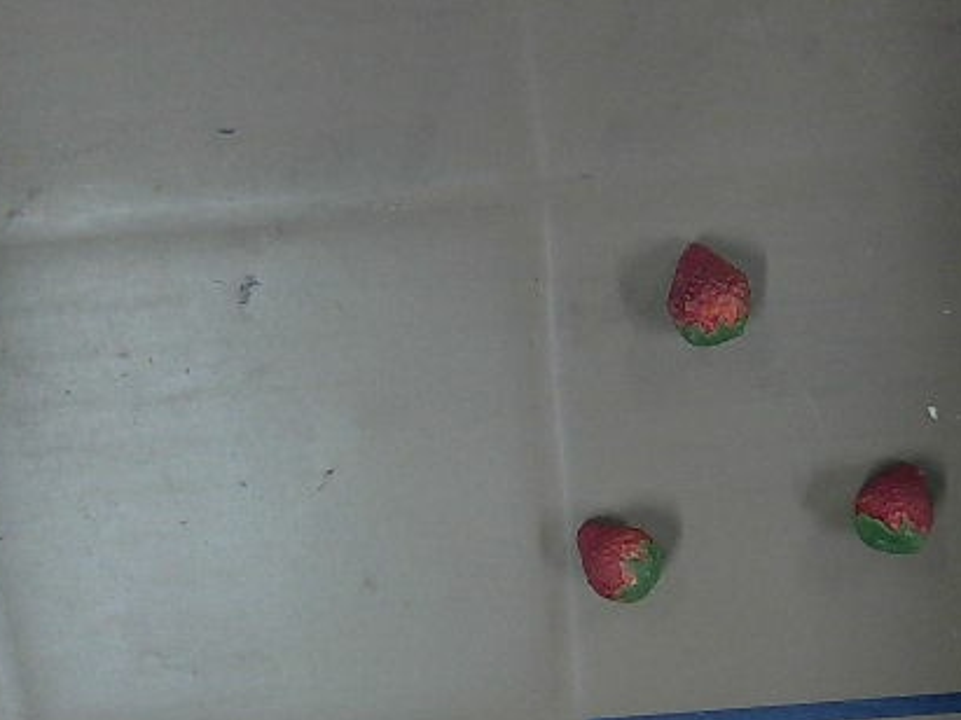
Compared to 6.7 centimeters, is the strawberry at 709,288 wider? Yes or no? no
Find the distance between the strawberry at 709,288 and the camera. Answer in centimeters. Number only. 40.8
